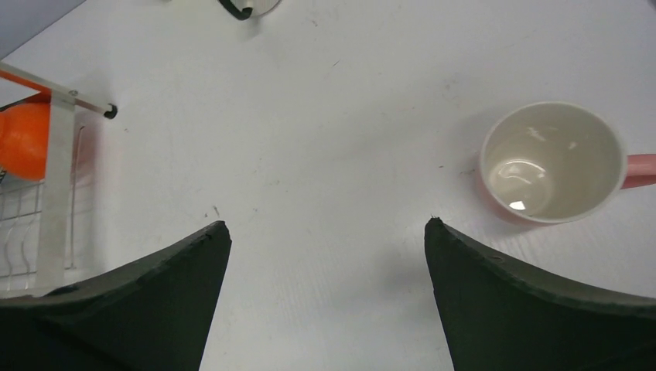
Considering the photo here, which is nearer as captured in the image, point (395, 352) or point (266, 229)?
point (395, 352)

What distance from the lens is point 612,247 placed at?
27.1cm

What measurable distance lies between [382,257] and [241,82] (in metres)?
0.29

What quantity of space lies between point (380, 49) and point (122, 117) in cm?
39.5

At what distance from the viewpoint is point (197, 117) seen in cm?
45.2

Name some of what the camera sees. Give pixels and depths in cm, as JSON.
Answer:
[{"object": "pink mug", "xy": [553, 162], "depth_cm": 27.9}]

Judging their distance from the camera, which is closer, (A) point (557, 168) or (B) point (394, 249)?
(A) point (557, 168)

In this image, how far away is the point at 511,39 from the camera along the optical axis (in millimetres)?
331

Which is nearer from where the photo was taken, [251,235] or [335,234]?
[335,234]

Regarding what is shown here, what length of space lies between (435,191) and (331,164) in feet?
0.38

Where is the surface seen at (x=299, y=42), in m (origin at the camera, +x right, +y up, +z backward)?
(-0.036, 0.184, -0.418)

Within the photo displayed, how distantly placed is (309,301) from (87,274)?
1.114 ft

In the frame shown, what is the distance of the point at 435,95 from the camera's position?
0.35 metres

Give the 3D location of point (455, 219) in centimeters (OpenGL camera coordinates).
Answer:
(12.0, -3.0, -31.7)

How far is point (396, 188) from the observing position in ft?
1.12

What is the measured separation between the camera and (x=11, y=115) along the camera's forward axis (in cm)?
42.7

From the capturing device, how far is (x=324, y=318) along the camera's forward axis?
343mm

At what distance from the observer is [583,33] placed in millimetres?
310
